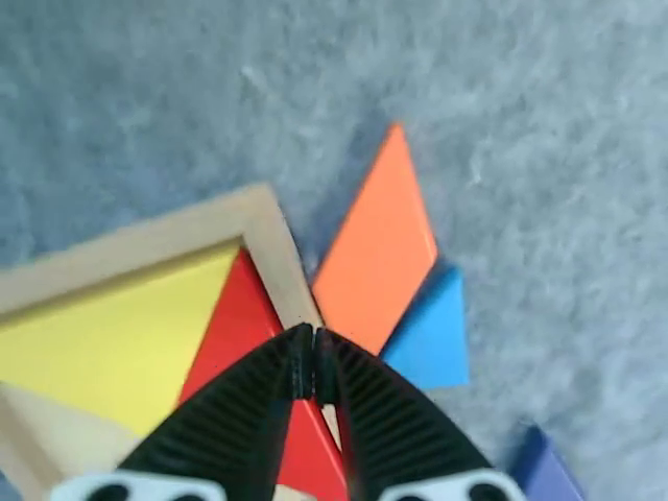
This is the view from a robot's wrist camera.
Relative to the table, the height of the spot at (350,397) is 4 cm.
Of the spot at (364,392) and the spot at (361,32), the spot at (364,392) is higher.
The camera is 12 cm above the table.
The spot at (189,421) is 5 cm above the table.
